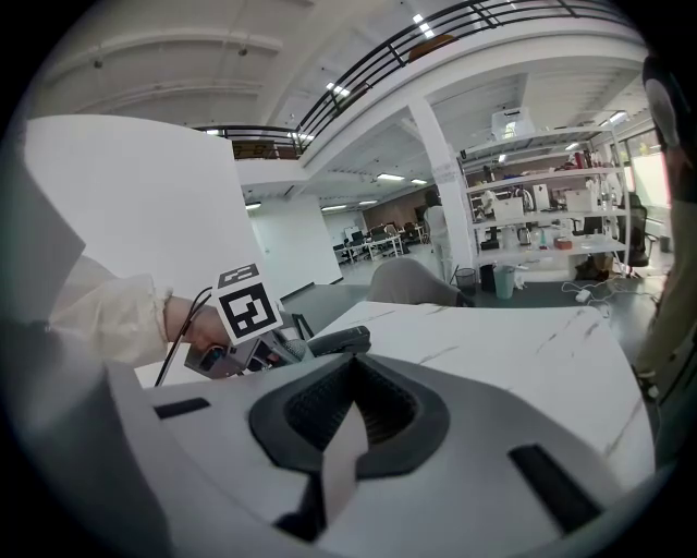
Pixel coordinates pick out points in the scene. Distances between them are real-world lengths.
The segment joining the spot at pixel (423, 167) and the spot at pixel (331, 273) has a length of 14.3 ft.
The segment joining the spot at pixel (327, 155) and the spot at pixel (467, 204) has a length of 7.7 ft.
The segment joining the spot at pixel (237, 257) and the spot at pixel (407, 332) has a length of 3.8 ft.
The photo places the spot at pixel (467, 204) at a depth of 5.1 ft.
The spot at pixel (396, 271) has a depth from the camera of 2.8 ft.
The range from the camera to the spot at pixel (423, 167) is 14.3 ft.
